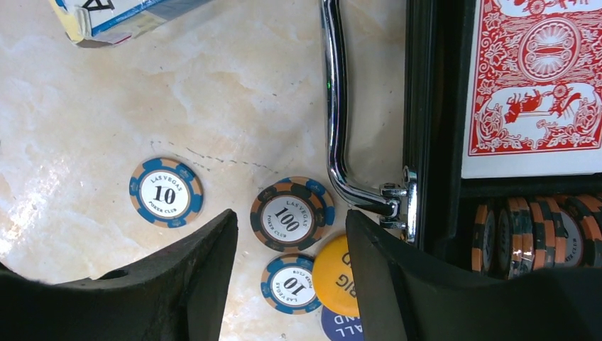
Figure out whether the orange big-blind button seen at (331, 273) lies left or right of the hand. right
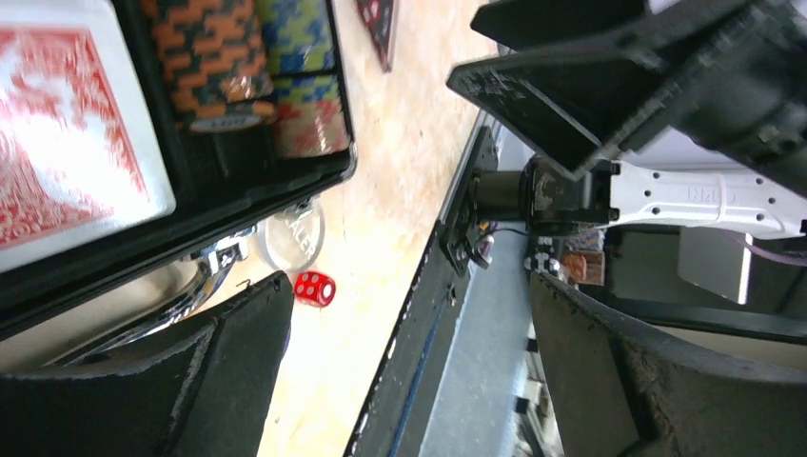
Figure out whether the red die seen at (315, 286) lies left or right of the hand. left
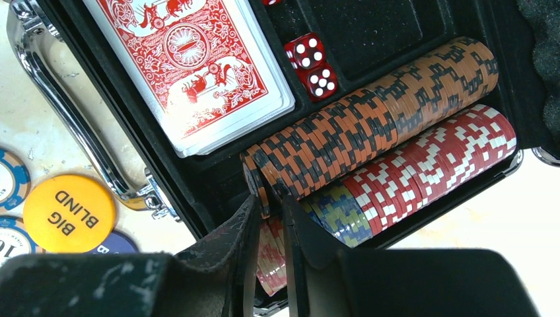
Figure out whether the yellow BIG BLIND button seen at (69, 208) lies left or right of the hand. left
